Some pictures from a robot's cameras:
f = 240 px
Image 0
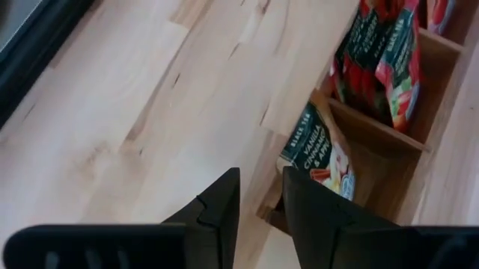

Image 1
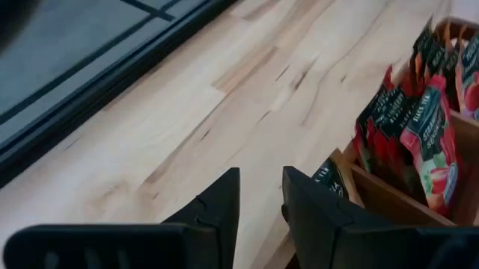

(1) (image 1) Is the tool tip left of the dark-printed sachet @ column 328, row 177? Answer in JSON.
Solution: {"result": true}
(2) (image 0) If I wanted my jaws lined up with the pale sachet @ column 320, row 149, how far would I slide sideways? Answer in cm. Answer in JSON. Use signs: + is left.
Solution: {"left_cm": -3.3}
